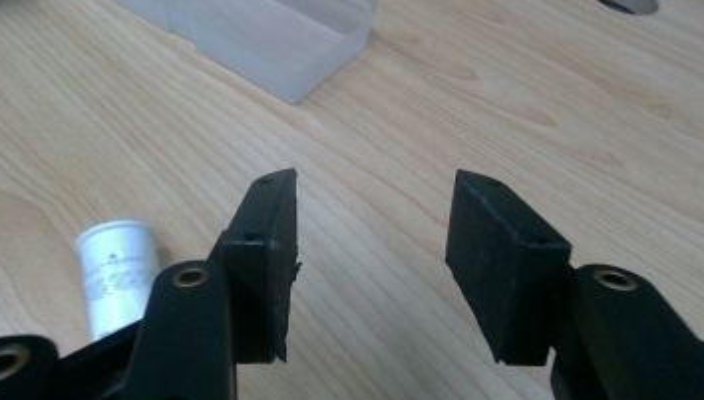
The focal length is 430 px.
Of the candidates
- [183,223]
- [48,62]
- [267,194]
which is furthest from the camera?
[48,62]

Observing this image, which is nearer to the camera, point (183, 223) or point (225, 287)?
point (225, 287)

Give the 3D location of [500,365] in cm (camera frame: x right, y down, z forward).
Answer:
(5.2, 5.8, 15.7)

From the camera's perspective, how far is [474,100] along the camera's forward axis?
0.775ft

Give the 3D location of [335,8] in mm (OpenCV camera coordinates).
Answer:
(-10, -116, 257)

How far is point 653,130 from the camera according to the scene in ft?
0.782

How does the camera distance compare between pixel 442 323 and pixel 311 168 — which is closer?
pixel 442 323

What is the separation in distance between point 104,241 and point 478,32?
0.242 meters

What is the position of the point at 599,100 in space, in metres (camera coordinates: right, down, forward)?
(0.140, -0.056, 0.248)

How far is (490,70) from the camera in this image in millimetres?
253

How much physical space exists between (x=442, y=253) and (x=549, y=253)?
0.108m

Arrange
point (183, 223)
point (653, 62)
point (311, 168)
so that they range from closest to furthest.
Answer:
1. point (183, 223)
2. point (311, 168)
3. point (653, 62)

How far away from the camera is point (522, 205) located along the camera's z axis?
8.5 cm

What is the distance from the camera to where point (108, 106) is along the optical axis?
0.677 feet

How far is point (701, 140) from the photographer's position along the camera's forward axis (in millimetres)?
238

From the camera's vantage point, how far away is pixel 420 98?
0.765 ft

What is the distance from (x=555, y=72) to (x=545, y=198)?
3.85 inches

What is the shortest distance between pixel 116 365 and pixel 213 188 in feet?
0.426

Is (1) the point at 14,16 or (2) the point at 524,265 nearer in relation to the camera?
(2) the point at 524,265

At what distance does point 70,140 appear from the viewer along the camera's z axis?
0.630 feet

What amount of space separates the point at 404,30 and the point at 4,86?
221mm

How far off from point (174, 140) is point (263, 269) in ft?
0.489

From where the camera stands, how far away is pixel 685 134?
239mm
